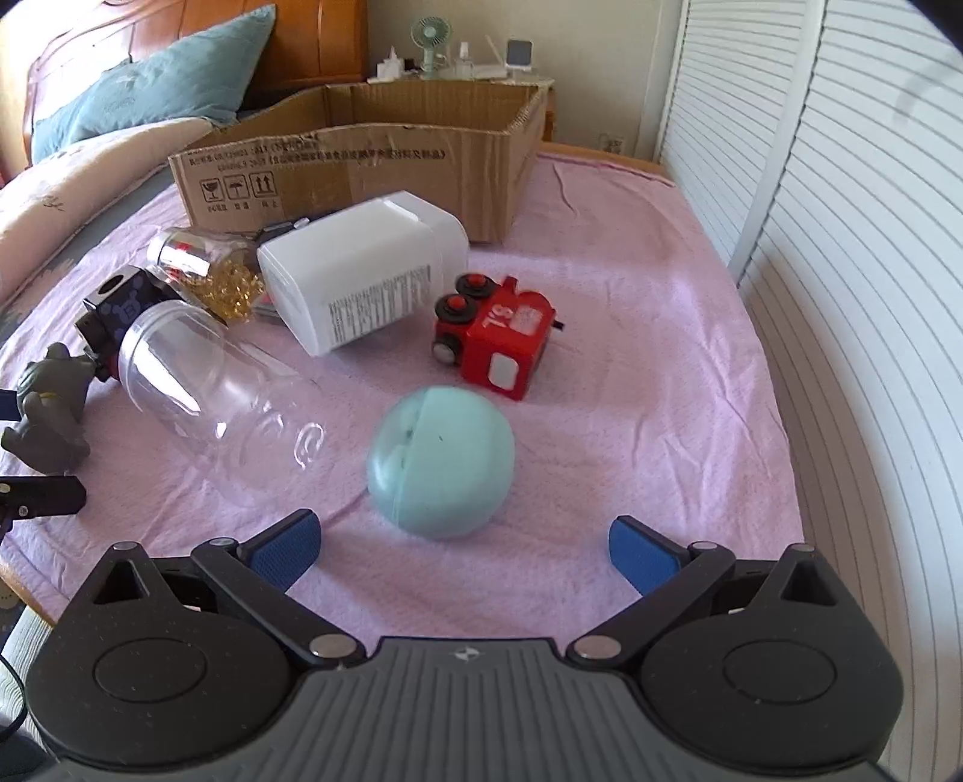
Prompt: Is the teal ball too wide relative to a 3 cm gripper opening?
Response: Yep.

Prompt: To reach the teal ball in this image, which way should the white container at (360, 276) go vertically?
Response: Down.

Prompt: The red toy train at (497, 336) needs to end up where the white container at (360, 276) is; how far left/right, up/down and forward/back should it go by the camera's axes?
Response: 5.5 cm left, 2.5 cm up and 0.4 cm back.

